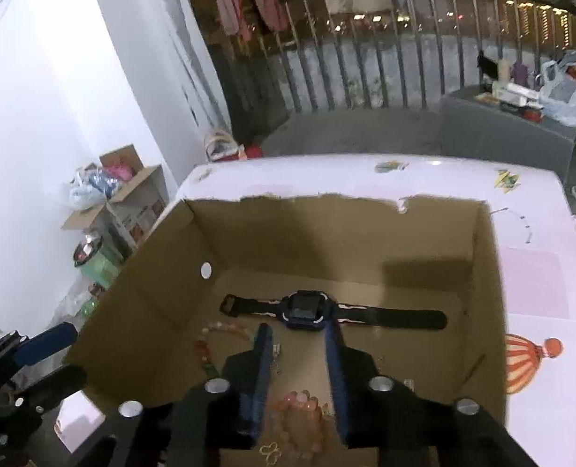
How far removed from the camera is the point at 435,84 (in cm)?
167.7

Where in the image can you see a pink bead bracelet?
(299,415)

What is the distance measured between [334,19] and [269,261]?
2.084 m

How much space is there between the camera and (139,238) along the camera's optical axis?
127.7 cm

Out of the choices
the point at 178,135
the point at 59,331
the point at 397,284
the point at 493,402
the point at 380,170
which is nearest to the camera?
the point at 493,402

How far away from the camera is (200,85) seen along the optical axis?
1195mm

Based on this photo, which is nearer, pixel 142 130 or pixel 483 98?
pixel 483 98

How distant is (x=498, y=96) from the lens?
2.570ft

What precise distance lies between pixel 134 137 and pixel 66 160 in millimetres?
464

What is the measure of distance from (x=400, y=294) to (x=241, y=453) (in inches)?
8.26

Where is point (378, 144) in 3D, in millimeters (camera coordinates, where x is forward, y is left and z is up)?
(1553, -512, 525)

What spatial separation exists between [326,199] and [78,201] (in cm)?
129.1

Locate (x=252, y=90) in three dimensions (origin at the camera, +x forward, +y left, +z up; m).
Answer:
(2.214, 0.301, 1.211)

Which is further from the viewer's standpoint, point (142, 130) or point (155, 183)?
point (155, 183)

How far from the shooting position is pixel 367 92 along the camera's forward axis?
1935 mm

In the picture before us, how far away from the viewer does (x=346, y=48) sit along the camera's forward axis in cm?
177.6

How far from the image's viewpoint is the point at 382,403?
64 millimetres

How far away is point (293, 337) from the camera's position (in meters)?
0.263
